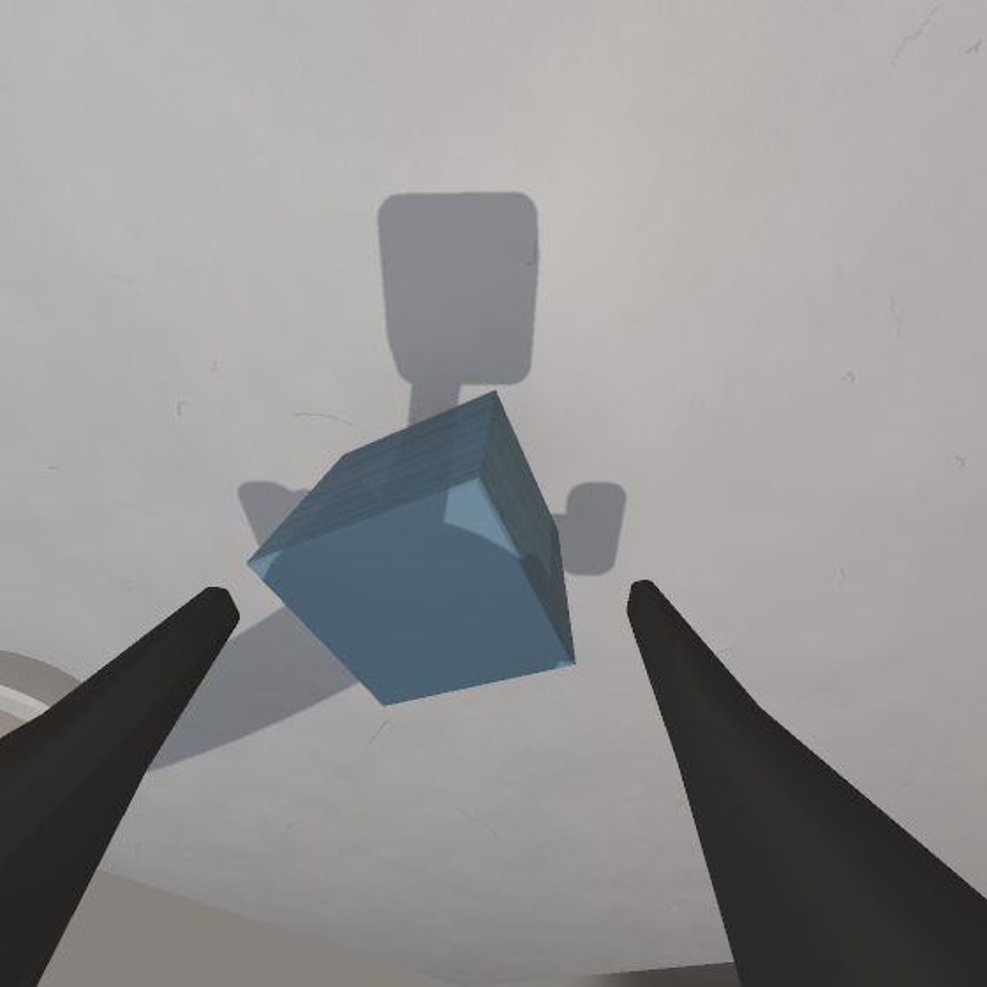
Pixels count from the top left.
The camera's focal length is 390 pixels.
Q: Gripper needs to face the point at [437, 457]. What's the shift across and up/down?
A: Just 1 mm right and 29 mm up.
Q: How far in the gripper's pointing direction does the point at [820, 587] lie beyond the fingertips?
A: The point at [820, 587] is 54 mm ahead.
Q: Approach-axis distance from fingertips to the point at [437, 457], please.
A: About 21 mm along the axis.
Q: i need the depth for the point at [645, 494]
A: I'd estimate 151 mm.
